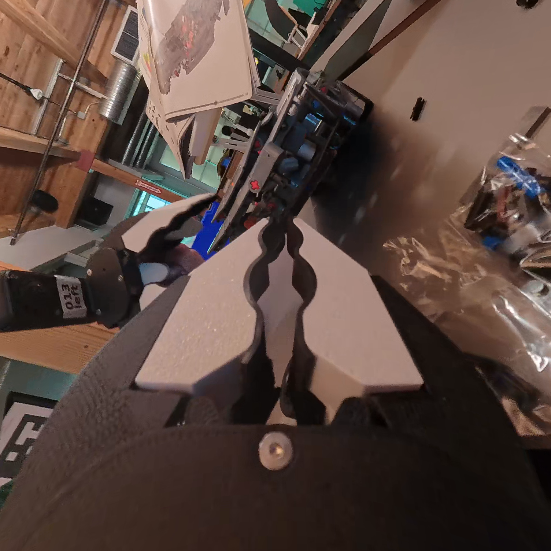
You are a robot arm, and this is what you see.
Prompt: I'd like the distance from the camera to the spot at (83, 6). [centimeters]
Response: That's 369.8 centimeters.

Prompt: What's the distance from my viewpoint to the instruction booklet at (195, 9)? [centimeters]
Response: The camera is 34.5 centimeters from the instruction booklet at (195, 9).

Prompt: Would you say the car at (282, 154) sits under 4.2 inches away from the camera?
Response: no

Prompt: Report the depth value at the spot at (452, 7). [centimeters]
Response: Maybe 21.1 centimeters.

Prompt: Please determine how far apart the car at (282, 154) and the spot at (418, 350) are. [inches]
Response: Around 4.5 inches.

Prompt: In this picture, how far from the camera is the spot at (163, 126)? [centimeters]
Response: Depth: 65.2 centimeters.

